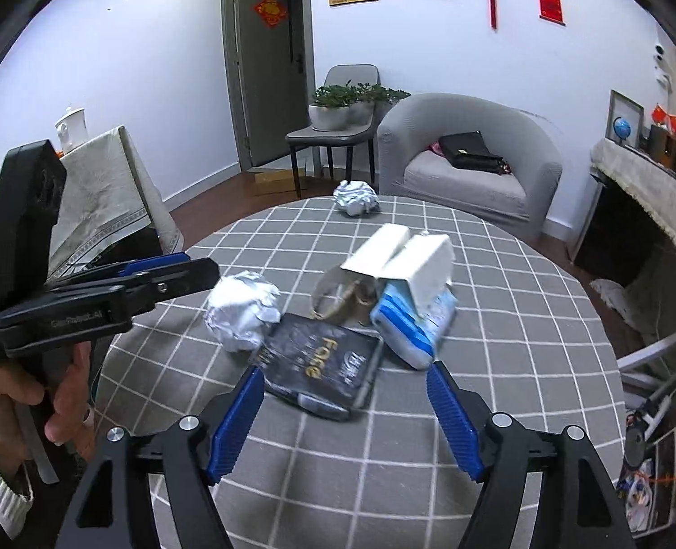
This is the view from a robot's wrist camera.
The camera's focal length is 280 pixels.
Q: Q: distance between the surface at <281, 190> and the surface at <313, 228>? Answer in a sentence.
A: The distance of the surface at <281, 190> from the surface at <313, 228> is about 1601 mm.
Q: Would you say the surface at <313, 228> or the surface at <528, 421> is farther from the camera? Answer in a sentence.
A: Comparing how far the surface at <313, 228> and the surface at <528, 421> are from the camera, the farther is the surface at <313, 228>.
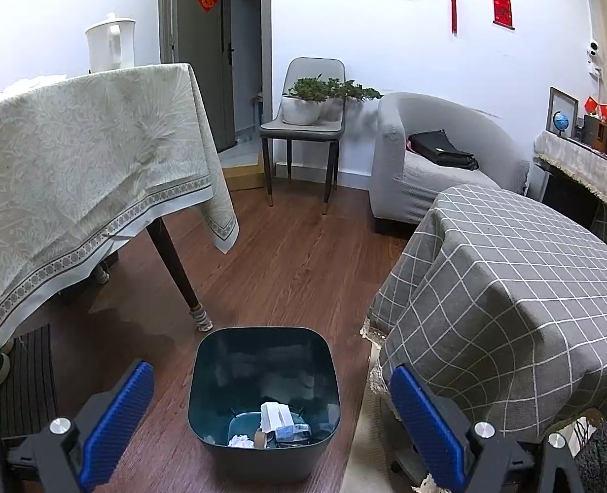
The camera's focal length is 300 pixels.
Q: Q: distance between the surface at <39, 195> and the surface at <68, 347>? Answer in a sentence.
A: The distance of the surface at <39, 195> from the surface at <68, 347> is about 741 mm.
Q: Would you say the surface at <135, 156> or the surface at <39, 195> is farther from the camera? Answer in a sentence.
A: Comparing how far the surface at <135, 156> and the surface at <39, 195> are from the camera, the farther is the surface at <135, 156>.
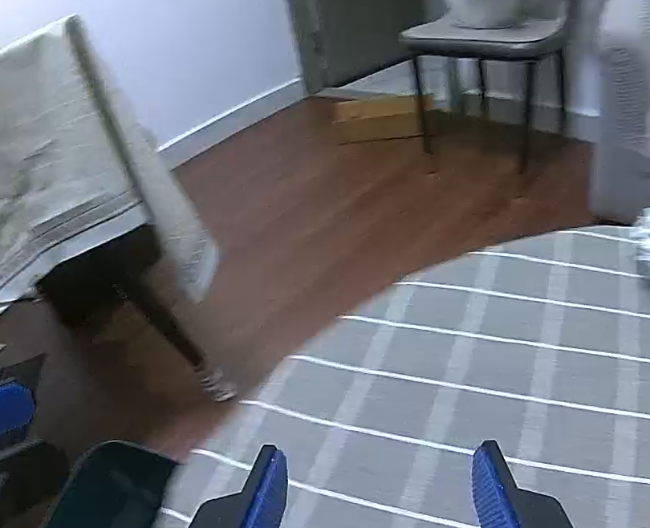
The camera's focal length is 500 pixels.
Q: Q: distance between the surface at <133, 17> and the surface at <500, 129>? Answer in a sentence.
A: The distance of the surface at <133, 17> from the surface at <500, 129> is about 1451 mm.
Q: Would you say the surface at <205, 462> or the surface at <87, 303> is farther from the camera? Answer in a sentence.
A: Comparing how far the surface at <205, 462> and the surface at <87, 303> are from the camera, the farther is the surface at <87, 303>.
